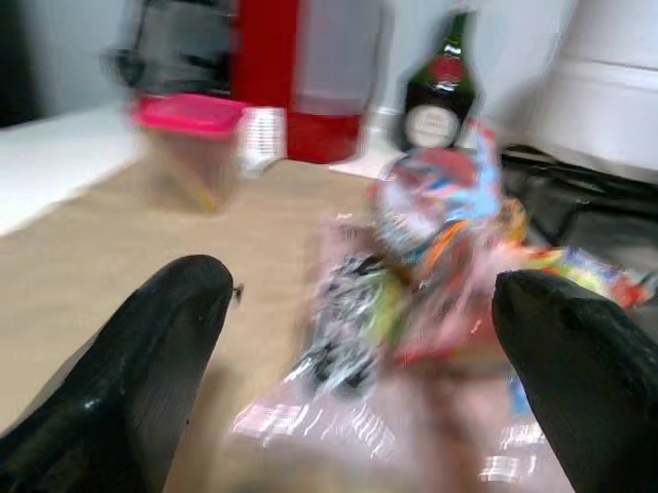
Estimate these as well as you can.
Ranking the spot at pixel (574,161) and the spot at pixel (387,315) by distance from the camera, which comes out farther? The spot at pixel (574,161).
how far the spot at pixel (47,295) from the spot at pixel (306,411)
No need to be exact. 0.14 meters.
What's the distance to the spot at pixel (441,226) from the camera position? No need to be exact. 0.18 meters.
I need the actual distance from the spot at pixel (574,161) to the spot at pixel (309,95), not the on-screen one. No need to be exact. 0.28 meters.
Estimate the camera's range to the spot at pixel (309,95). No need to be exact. 0.43 meters.
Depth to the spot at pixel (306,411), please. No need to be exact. 0.13 meters.
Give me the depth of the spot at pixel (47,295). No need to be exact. 0.19 meters.
